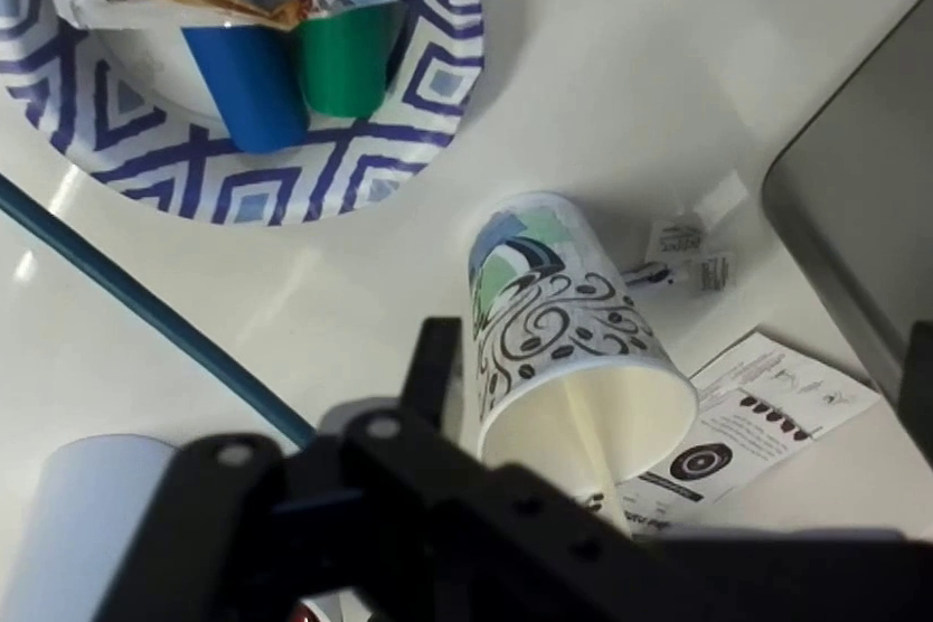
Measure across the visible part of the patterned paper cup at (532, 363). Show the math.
Real size ≈ 7.1 cm
Endpoints: (478, 398), (632, 300)
Size in the image = √((632 − 478)² + (398 − 300)²) = 183 px
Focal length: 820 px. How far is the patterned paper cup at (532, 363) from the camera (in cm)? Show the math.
Distance from the camera = focal length × real size ÷ size in the image = 820 × 7.1 ÷ 183 = 31.8 cm
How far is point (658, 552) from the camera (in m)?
0.09
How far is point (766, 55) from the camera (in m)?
0.35
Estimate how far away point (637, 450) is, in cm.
34.5
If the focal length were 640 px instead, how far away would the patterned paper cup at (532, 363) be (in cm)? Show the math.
Distance from the camera = focal length × real size ÷ size in the image = 640 × 7.1 ÷ 183 = 24.8 cm
